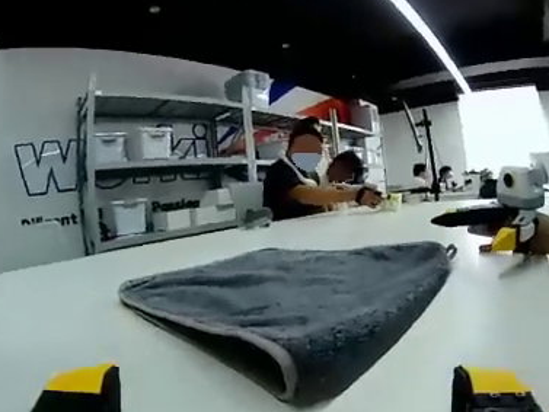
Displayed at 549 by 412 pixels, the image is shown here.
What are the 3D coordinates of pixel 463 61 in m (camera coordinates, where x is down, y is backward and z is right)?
(-2.756, -4.414, 3.382)

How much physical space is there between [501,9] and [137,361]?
192.18 inches

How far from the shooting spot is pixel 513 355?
0.14m

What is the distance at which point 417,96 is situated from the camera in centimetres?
618.5

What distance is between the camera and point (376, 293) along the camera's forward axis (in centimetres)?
26.7

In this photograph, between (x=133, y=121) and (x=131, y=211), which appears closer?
(x=131, y=211)

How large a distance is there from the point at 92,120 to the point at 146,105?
69.7 cm

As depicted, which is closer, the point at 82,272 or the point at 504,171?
the point at 504,171

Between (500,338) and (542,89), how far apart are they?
24.117 feet

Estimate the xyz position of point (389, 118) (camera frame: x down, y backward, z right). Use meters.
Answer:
(-2.109, -6.706, 2.667)

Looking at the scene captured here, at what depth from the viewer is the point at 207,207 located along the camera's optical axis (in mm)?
2817

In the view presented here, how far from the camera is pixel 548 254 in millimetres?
335

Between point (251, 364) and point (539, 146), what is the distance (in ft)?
23.24

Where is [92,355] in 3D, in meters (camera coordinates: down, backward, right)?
(0.131, -0.221, -0.171)

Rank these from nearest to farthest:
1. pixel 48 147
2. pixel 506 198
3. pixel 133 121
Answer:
pixel 506 198 < pixel 48 147 < pixel 133 121

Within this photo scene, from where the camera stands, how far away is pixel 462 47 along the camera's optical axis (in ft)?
12.86

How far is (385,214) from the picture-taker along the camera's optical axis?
1.34m

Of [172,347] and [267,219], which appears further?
[267,219]

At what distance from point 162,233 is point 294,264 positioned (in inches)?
85.03

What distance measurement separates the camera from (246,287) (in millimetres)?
348

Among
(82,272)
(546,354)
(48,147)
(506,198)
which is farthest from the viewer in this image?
(48,147)

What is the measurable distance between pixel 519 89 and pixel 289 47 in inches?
200.93

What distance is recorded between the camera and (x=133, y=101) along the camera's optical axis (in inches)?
93.91
